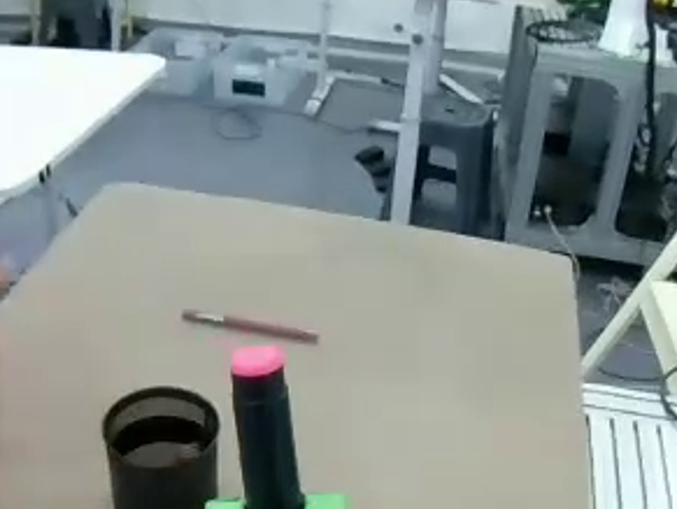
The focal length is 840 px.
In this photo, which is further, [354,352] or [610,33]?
[610,33]

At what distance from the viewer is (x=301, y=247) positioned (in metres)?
0.983

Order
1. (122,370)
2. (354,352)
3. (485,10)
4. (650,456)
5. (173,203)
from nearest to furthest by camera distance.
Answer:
1. (122,370)
2. (354,352)
3. (650,456)
4. (173,203)
5. (485,10)

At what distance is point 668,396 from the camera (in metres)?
1.023

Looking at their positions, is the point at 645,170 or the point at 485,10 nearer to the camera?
the point at 645,170

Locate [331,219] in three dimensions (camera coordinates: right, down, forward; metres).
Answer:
(-0.008, -0.043, 1.046)

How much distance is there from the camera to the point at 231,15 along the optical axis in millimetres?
4413

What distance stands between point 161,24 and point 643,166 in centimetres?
280.3

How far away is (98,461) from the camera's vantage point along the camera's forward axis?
66.5cm

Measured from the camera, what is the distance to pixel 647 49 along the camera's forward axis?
2.294 metres

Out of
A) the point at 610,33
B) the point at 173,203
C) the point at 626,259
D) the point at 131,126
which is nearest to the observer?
the point at 173,203

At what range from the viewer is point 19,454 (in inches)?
26.05

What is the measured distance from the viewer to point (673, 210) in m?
2.765

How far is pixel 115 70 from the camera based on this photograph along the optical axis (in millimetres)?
1460

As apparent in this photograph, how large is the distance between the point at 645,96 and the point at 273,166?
4.967ft

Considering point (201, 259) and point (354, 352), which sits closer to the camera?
point (354, 352)

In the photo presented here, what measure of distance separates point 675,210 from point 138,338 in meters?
2.395

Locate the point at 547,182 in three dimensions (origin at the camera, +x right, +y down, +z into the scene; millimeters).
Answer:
(703, -247, 2776)

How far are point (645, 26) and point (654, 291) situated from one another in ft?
4.090

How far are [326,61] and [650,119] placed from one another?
199.8cm

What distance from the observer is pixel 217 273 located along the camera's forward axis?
36.16 inches

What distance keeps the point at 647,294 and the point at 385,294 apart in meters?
0.688

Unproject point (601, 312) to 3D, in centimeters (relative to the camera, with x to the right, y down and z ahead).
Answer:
(82.3, 17.1, 255.2)
